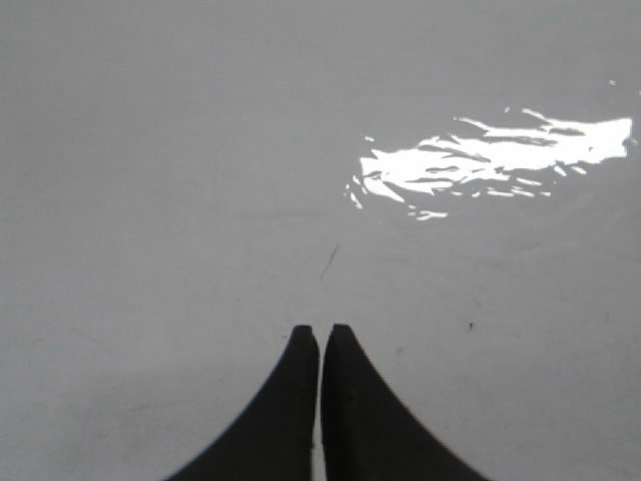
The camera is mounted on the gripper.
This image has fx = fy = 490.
Question: Depth of the spot at pixel (64, 156) from the viewer? In cm, please. Roughly is fine.
Answer: 25 cm

Question: The spot at pixel (82, 310) or the spot at pixel (44, 131): which one is nearer the camera?
Answer: The spot at pixel (82, 310)

Question: Compute the depth of the spot at pixel (289, 314) in camera coordinates. In cm, please. Roughly is fine.
Answer: 22 cm

Question: Estimate how far from the lens the spot at pixel (81, 35) is. In cm, please. Roughly is fine.
Answer: 28 cm

Question: Let me know the depth of the spot at pixel (439, 339). In cm, please. Roughly is fine.
Answer: 21 cm

Question: Is the camera more than 14 cm away from the spot at pixel (113, 66)? Answer yes or no.
Answer: Yes

